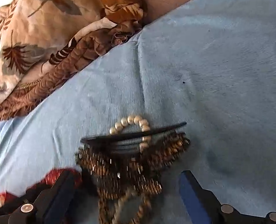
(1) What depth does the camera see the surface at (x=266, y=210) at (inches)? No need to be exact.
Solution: About 3 inches from the camera.
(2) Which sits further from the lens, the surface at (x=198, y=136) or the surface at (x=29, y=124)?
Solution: That's the surface at (x=29, y=124).
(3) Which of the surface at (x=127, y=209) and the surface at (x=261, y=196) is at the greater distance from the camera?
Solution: The surface at (x=127, y=209) is deeper.
